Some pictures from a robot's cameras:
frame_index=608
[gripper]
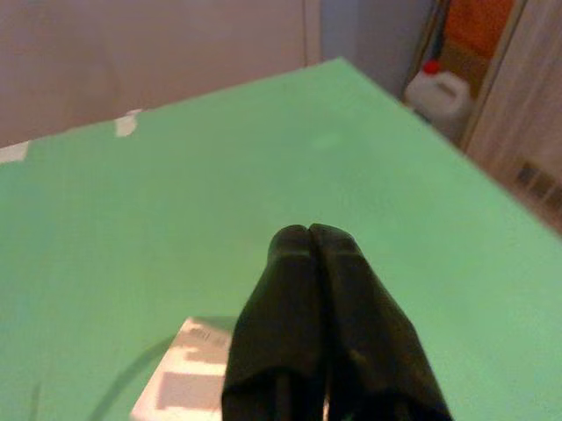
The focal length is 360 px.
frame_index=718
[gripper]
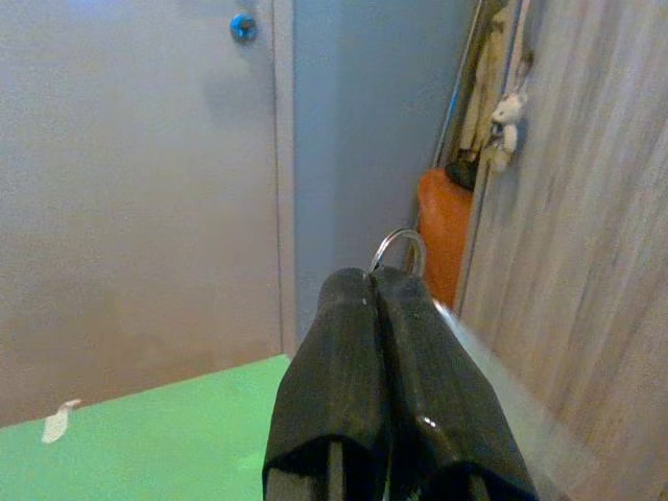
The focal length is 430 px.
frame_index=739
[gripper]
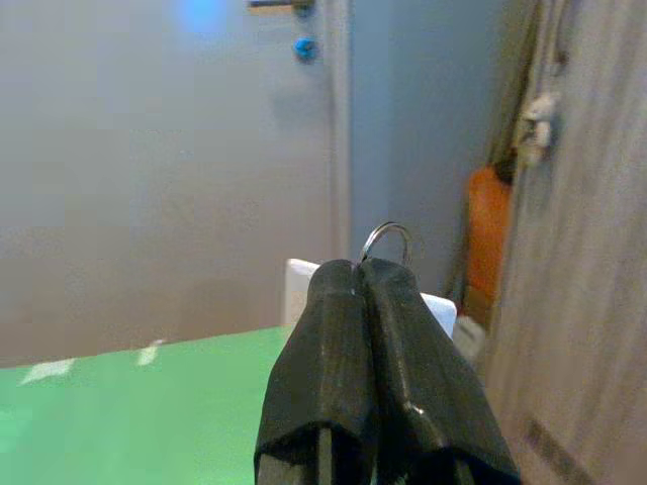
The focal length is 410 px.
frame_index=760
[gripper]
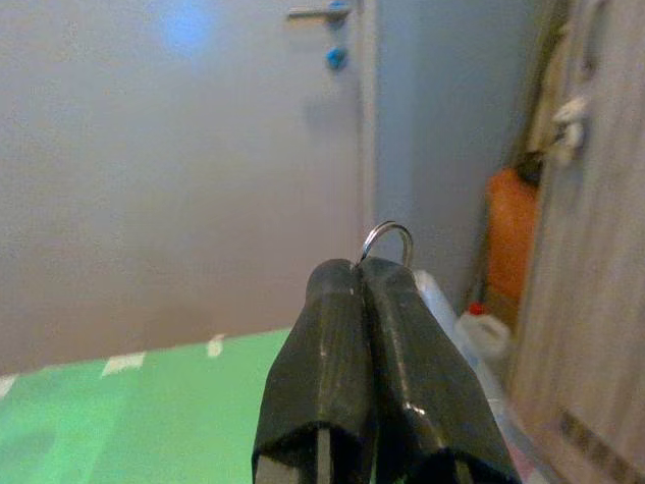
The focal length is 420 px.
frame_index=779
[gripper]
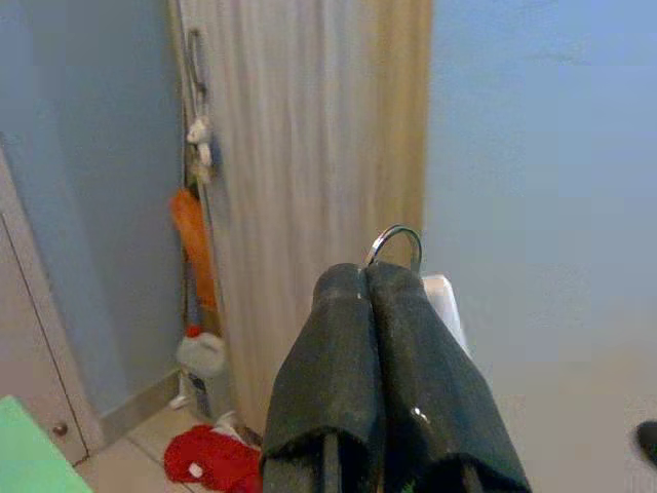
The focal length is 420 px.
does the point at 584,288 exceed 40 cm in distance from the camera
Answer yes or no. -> no
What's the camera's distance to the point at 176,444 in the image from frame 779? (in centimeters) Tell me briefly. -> I'd say 102.6 cm.
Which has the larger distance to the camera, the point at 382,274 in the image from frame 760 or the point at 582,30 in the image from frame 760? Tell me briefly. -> The point at 582,30 in the image from frame 760 is more distant.
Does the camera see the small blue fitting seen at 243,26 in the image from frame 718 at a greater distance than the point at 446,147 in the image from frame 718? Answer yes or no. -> no
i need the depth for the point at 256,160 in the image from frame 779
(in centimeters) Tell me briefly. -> Its depth is about 72.1 cm.
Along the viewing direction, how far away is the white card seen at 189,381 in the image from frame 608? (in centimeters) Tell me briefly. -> I'd estimate 18.3 cm.
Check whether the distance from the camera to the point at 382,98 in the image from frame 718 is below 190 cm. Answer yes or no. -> yes
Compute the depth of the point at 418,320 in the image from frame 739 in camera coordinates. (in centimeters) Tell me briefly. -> 7.0 cm.
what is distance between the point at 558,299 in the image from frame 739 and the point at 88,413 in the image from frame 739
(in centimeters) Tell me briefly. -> ~72.1 cm
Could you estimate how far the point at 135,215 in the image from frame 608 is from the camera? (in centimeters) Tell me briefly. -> Around 27.0 cm.
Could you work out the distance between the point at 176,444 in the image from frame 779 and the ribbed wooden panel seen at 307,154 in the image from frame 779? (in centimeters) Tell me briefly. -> Straight line: 80.9 cm.
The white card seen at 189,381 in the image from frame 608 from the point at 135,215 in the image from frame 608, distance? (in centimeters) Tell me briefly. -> 13.7 cm
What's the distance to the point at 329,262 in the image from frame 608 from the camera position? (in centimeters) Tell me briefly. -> Depth: 7.4 cm.
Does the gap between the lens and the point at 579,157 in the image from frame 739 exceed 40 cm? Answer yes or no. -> yes
